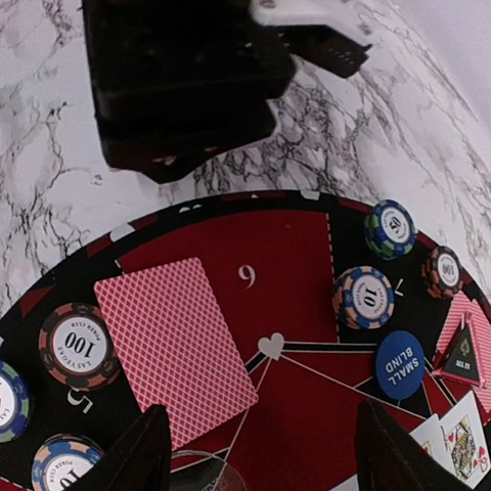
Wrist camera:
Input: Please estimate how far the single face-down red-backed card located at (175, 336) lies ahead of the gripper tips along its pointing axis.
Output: ~2.8 in
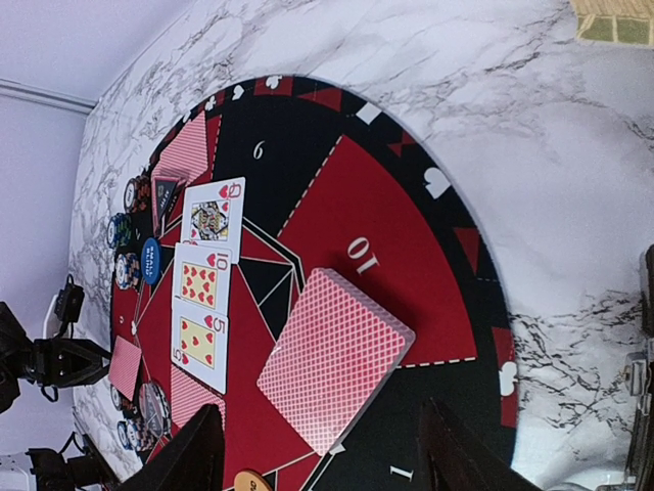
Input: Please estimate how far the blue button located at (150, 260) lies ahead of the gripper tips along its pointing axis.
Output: ~9.1 in
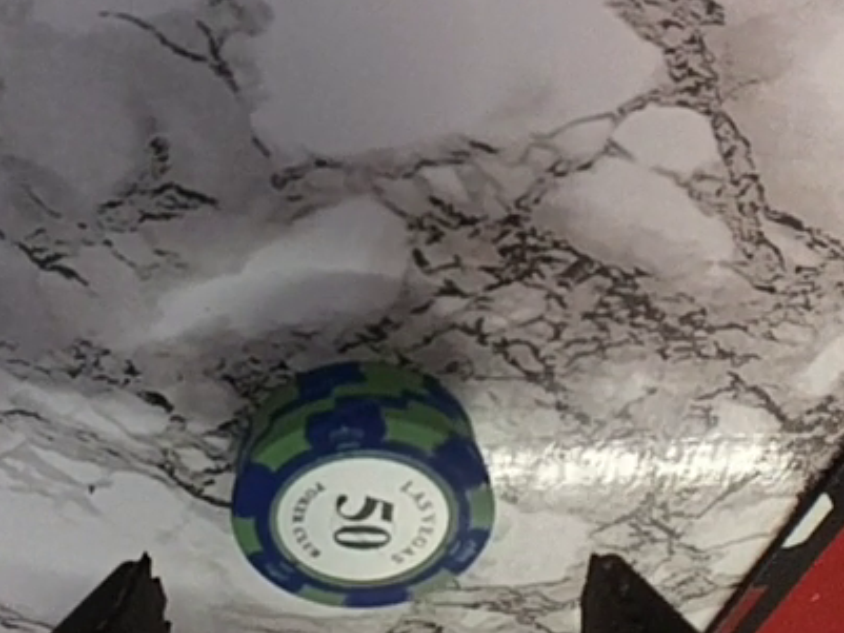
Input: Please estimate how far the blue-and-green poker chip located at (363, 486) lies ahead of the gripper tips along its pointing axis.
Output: ~0.4 in
